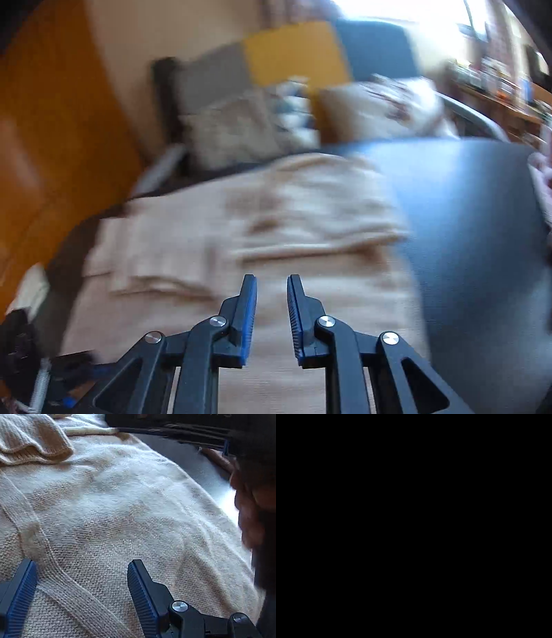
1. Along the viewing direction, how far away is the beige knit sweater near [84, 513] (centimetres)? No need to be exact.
16cm
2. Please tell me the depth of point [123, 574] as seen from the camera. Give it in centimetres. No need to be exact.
14cm
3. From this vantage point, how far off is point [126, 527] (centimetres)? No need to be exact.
17cm
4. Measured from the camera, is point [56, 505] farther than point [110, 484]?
nope
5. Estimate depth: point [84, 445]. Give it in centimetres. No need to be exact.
22cm
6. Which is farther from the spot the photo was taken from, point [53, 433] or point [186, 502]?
point [186, 502]
